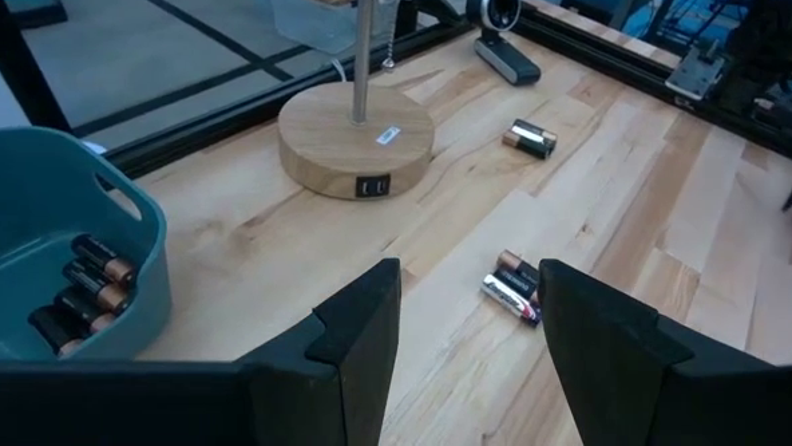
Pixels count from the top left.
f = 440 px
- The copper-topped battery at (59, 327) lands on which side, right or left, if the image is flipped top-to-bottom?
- Left.
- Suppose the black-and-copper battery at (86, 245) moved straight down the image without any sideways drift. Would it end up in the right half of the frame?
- No.
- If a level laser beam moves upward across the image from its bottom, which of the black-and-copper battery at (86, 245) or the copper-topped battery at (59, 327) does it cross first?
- The copper-topped battery.
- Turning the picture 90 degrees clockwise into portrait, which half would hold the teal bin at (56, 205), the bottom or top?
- Top.
